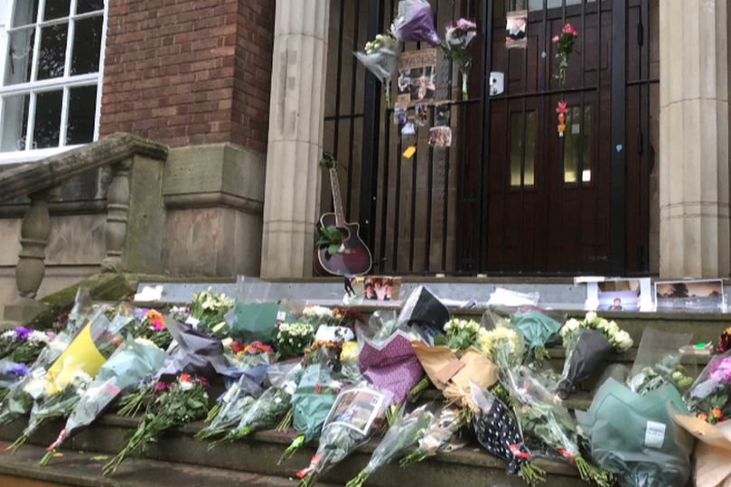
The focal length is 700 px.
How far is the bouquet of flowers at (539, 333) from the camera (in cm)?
376.4
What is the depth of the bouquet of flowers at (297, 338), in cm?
412.1
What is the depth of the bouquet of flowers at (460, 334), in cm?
372.3
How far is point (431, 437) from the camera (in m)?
2.959
